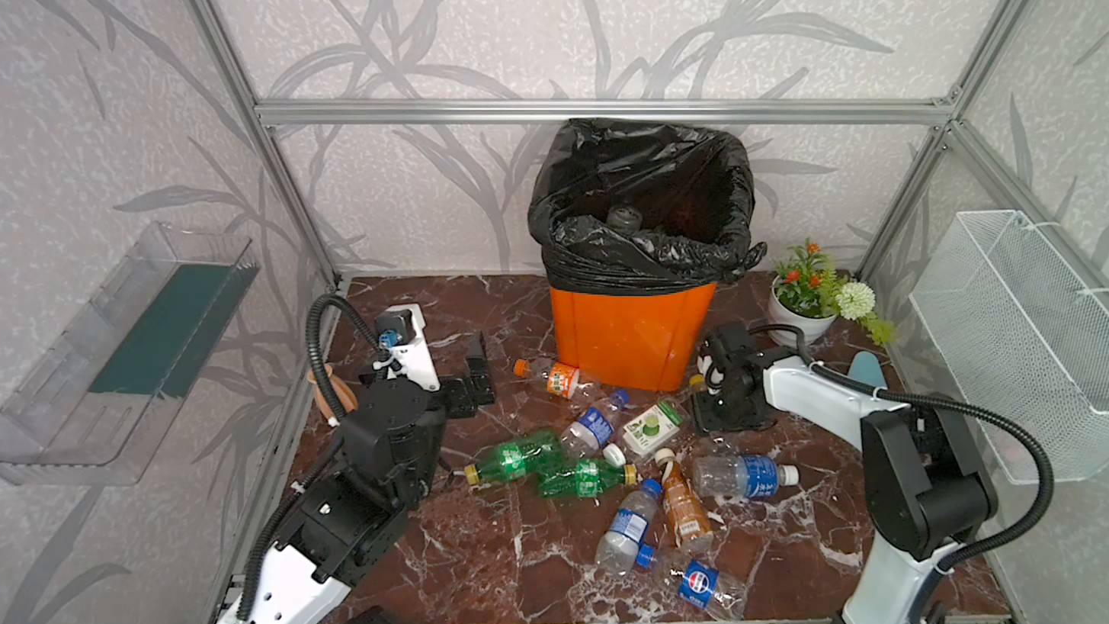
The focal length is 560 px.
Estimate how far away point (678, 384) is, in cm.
102.8
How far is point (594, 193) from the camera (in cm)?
102.0
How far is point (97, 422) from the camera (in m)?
0.628
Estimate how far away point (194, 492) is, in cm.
84.2
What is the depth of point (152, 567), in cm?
76.0
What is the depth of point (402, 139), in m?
1.021
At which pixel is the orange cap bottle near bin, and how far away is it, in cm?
(565, 381), 99.2 cm
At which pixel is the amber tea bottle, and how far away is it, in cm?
(678, 494), 85.9 cm
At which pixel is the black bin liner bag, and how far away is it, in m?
(629, 208), 1.038 m
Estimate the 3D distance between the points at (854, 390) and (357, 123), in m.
0.896
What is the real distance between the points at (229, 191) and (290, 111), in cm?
16.8
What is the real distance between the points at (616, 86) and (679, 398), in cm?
56.0
